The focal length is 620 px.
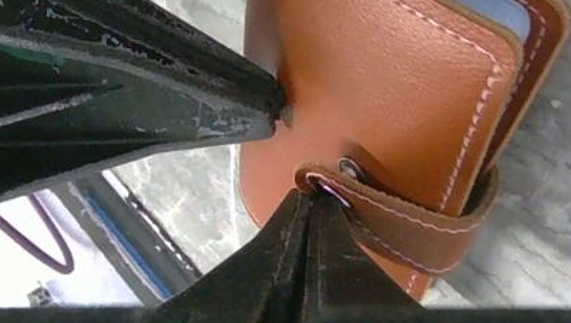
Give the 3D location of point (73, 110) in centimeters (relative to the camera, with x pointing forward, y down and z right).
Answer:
(14.1, -1.2, -4.7)

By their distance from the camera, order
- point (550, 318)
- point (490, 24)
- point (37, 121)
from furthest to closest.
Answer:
point (37, 121), point (490, 24), point (550, 318)

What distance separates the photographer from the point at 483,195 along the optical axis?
129 mm

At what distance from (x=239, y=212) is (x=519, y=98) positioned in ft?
0.523

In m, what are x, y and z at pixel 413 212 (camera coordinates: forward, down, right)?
(0.125, 0.010, 0.026)

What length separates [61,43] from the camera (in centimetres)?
11.6

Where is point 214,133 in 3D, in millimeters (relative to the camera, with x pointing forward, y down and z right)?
(146, -7, -16)

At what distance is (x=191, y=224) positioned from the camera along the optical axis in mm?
312

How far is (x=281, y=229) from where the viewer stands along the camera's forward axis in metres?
0.114

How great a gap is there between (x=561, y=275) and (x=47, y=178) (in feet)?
0.396

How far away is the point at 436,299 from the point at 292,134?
70 millimetres

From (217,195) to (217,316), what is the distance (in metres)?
0.193

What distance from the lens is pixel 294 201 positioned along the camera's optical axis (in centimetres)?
13.3

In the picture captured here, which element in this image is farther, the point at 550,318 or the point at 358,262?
the point at 358,262

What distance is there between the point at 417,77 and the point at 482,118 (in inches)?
0.54

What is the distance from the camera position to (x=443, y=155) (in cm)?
11.4

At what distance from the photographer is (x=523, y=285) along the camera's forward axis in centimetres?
14.9

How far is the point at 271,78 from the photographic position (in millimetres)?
144

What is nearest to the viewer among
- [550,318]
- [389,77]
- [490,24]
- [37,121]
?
[550,318]

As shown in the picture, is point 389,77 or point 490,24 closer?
point 490,24

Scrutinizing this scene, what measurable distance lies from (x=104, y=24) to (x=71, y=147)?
0.039m

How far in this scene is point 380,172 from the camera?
0.131 metres

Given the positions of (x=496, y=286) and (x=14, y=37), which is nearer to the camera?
(x=14, y=37)
